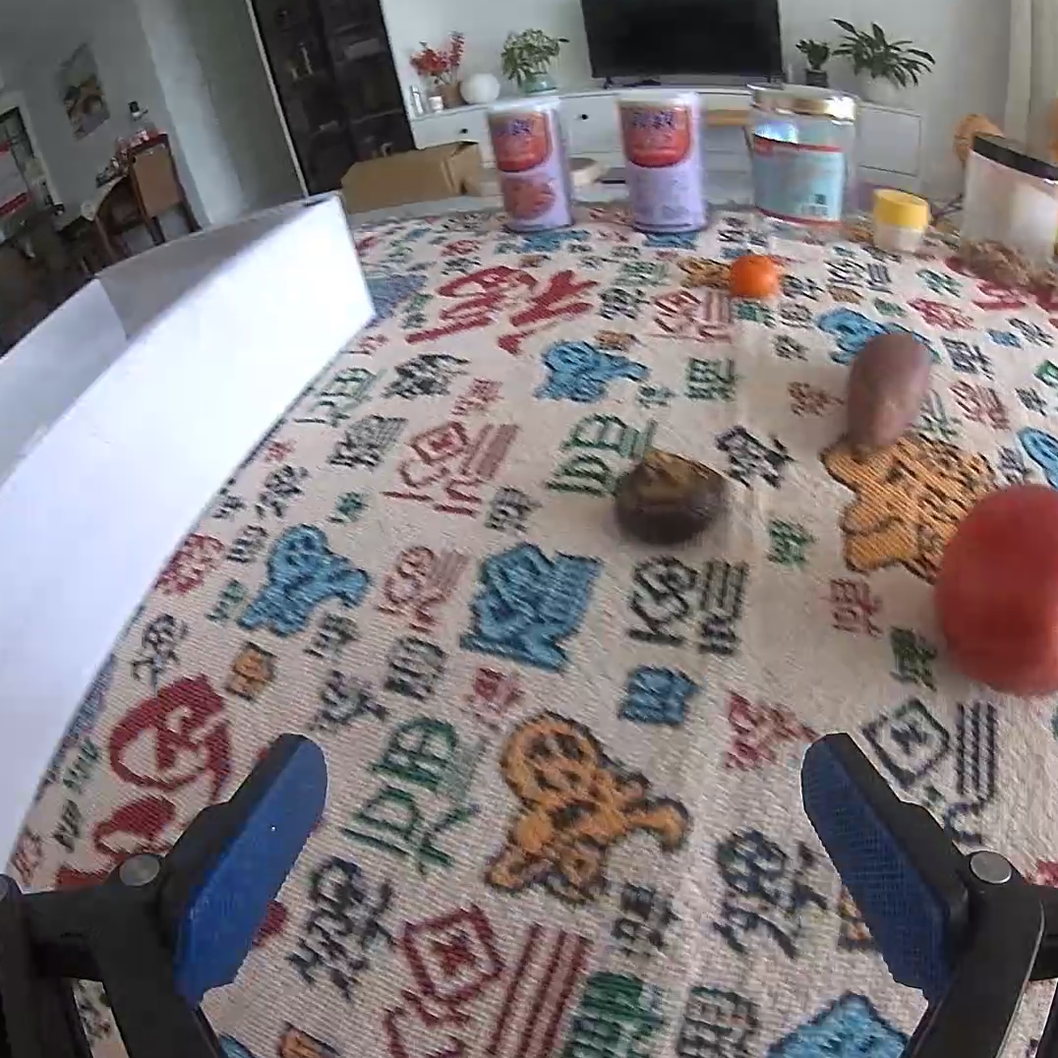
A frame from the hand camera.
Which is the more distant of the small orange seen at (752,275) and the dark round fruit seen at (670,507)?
the small orange
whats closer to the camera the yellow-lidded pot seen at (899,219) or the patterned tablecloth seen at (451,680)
the patterned tablecloth
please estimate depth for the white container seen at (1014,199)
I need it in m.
approx. 0.298 meters
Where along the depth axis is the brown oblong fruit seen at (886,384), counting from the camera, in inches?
approx. 8.8 inches
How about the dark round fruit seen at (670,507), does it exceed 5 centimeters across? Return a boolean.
false
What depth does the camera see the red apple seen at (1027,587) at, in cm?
approx. 13.0 centimeters
